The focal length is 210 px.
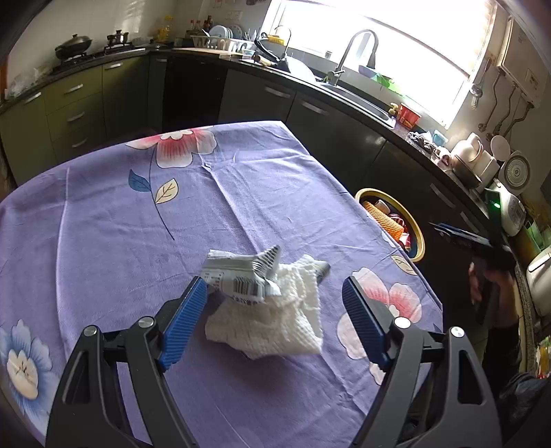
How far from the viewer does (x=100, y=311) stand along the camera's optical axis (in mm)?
142

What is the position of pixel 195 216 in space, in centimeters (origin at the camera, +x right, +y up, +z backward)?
(-9.7, 1.2, -25.2)

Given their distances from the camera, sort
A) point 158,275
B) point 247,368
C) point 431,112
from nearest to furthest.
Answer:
1. point 247,368
2. point 158,275
3. point 431,112

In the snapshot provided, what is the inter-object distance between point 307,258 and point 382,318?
139mm

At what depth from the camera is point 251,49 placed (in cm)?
105.7

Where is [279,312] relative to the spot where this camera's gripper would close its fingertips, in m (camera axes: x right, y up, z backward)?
(0.005, -0.036, -0.032)

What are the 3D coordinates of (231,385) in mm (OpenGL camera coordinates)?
(-37, -140, -144)

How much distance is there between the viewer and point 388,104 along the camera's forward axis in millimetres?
961

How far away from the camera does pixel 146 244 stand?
0.206m

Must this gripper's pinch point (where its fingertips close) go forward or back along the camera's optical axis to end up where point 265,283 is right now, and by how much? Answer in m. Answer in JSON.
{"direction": "forward", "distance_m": 0.041}

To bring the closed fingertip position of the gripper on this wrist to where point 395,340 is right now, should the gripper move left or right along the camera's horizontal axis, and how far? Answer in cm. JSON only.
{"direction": "right", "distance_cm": 4.8}

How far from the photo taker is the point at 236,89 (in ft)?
2.844

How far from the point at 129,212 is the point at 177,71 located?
127.4cm

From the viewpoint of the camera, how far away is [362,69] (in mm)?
927

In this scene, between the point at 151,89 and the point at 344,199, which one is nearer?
the point at 344,199

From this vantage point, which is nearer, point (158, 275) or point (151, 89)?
point (158, 275)

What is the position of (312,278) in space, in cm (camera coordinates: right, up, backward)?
(3.6, -5.0, -19.4)

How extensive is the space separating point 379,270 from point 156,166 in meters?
0.377

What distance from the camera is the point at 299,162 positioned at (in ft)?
1.316

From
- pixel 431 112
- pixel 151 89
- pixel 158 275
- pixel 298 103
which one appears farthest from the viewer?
pixel 151 89

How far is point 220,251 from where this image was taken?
20.7cm

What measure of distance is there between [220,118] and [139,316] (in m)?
1.107

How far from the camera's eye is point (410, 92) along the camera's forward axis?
88.9cm

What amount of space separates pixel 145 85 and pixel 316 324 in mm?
1859

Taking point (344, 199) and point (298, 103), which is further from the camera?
point (298, 103)

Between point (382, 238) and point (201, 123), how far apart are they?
119.7 centimetres

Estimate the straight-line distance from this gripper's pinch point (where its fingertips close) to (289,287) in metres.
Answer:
0.048
